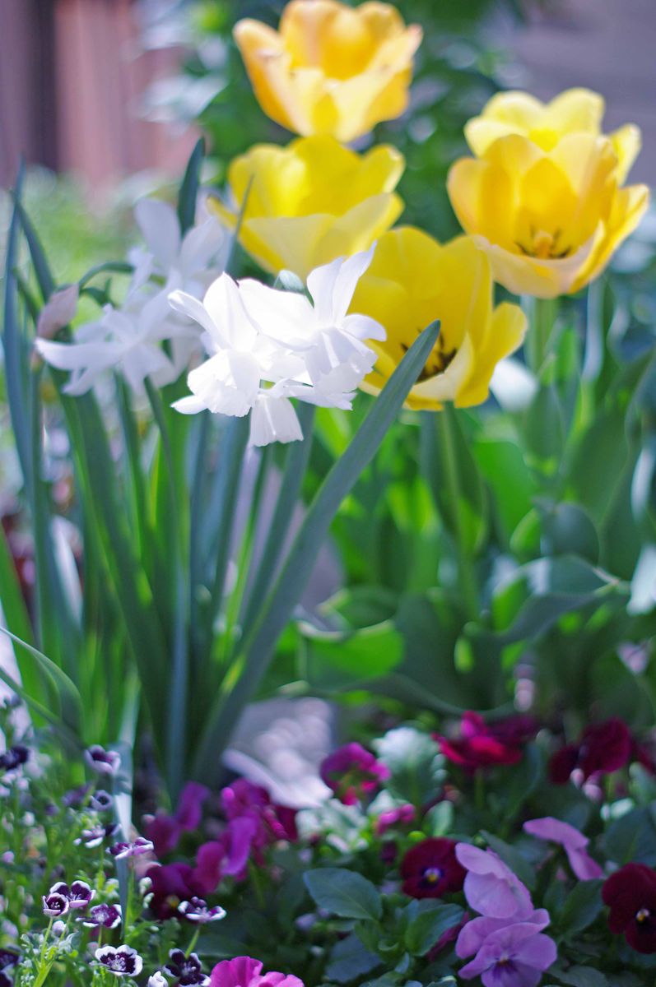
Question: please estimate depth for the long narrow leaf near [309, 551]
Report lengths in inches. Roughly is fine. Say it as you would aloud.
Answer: twenty-three inches

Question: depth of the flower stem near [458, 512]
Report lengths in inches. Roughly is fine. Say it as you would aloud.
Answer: twenty-six inches

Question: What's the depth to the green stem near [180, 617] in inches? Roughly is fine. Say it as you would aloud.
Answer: twenty-four inches

